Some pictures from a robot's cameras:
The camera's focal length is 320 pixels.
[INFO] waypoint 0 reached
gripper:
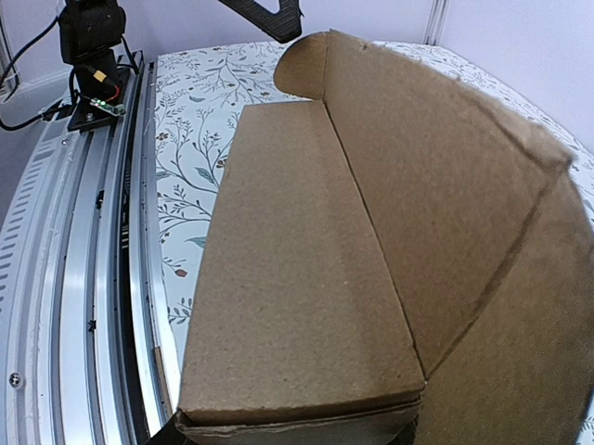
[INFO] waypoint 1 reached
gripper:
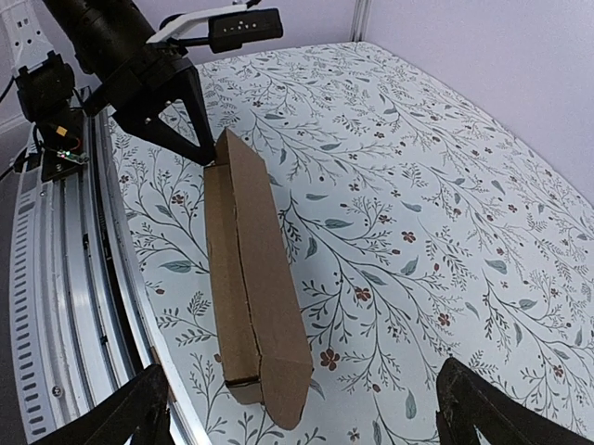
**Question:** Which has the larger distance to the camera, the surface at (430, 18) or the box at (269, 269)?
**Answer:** surface at (430, 18)

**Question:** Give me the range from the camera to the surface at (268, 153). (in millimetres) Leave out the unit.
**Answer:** 421

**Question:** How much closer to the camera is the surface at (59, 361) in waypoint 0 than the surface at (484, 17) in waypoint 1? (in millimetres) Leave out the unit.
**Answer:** 338

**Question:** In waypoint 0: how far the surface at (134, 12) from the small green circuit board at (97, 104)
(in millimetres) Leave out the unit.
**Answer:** 293

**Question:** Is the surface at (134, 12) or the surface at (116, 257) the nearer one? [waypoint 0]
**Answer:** surface at (116, 257)

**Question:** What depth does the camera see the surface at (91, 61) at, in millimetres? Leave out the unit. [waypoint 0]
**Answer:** 316

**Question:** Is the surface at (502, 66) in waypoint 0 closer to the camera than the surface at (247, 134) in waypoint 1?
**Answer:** no

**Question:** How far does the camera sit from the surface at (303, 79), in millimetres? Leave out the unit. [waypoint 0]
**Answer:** 185

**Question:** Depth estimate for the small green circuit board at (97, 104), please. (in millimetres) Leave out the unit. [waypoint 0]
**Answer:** 327

